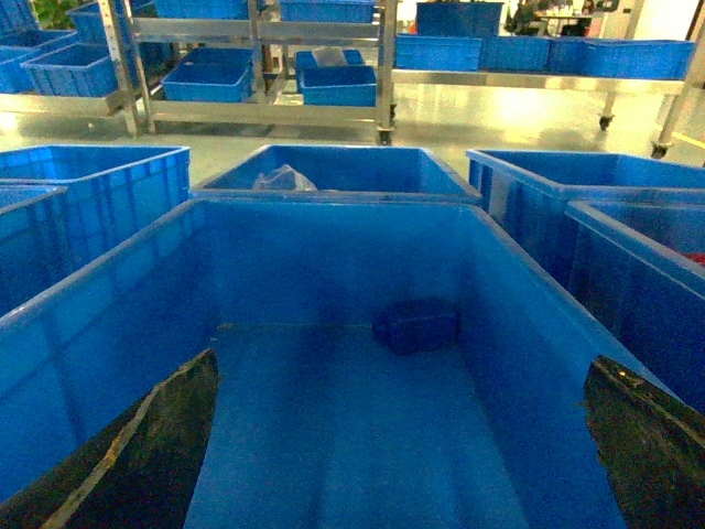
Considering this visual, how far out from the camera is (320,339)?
51.5 centimetres

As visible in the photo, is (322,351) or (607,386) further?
(322,351)

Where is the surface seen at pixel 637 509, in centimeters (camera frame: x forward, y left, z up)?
(8.3, -5.2, -4.5)

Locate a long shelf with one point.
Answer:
[528,81]

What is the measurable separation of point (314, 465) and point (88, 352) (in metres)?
0.191

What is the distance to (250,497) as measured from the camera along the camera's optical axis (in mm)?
333

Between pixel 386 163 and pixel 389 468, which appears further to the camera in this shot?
pixel 386 163

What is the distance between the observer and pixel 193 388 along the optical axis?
88 mm

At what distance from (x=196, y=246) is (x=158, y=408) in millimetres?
420

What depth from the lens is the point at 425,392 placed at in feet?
1.430

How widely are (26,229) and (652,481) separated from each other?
56.8 centimetres

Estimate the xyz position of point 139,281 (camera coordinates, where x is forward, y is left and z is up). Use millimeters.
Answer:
(350, 177, -7)

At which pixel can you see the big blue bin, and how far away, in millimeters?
[332, 364], 476 millimeters

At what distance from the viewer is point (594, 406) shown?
94mm

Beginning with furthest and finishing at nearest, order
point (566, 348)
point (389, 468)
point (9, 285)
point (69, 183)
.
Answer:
point (69, 183), point (9, 285), point (389, 468), point (566, 348)

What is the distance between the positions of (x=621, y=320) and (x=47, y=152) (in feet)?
3.556

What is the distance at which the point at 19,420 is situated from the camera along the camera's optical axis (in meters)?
0.227

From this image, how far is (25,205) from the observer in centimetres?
46.2

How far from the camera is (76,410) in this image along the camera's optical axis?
27.3 cm
